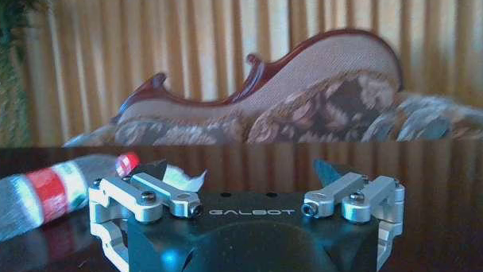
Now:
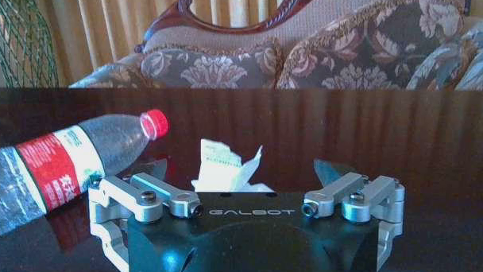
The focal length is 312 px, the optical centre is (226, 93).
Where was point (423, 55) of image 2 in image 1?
[367, 123]
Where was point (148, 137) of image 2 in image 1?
[124, 173]
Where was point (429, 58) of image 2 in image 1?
[372, 125]
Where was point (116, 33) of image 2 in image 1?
[92, 106]
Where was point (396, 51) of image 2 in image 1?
[344, 120]
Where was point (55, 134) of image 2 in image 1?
[51, 167]
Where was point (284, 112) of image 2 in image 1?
[233, 159]
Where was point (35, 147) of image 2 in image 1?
[35, 175]
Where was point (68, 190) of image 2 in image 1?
[59, 207]
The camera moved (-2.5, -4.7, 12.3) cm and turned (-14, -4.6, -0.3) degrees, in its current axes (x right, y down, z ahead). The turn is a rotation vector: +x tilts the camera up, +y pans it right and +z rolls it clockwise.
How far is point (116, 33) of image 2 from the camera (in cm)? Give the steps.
Match in image 1: (92, 106)
Lens distortion: small
With the camera's turn undone = (92, 106) rotated by (14, 4.6, 0.3) degrees = (119, 29)
Disparity in y = 29 − 33 = -4 px, too small to triangulate
Depth by eye ≈ 244.8 cm
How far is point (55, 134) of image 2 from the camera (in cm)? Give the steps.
Match in image 1: (51, 167)
Lens distortion: small
With the camera's turn undone = (51, 167) rotated by (14, 4.6, 0.3) degrees = (86, 87)
Disparity in y = 87 − 134 = -47 px
Pixels from centre = 87 − 93 = -6 px
Depth = (focal length × move down − pixels from centre × move ahead) / disparity = (312 × (-4.7) − (-6) × 12.3) / (-47) = (-1466.4 − (-73.8)) / (-47) = -1392.6 / (-47) = 29.6 cm
